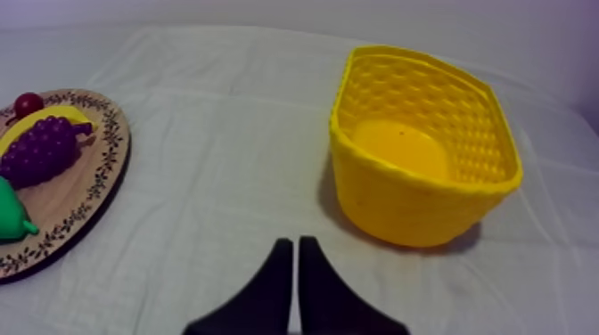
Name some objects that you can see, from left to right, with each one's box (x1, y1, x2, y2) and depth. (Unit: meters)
- round wooden plate: [0, 89, 130, 282]; 0.273 m
- purple toy grapes: [0, 116, 93, 189]; 0.280 m
- yellow toy banana: [0, 105, 97, 156]; 0.339 m
- red toy cherry: [6, 93, 45, 125]; 0.325 m
- yellow plastic basket: [330, 46, 522, 247]; 0.421 m

